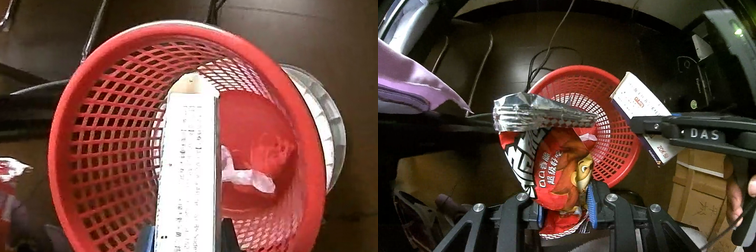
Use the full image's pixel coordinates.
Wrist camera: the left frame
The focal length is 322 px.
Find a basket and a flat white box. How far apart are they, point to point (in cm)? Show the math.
Basket: pixel (109, 156), depth: about 29.6 cm
Flat white box: pixel (186, 224), depth: about 9.2 cm
Offset across the image: about 7.5 cm
Depth offset = 29.6 - 9.2 = 20.4 cm
Straight-line distance = sqrt(offset across the image^2 + depth offset^2) = sqrt(7.5^2 + 20.4^2) = 21.7 cm
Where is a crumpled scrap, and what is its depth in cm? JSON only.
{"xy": [251, 171], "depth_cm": 30.9}
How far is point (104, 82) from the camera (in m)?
0.24
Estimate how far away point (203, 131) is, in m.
0.11
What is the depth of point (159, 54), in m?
0.23
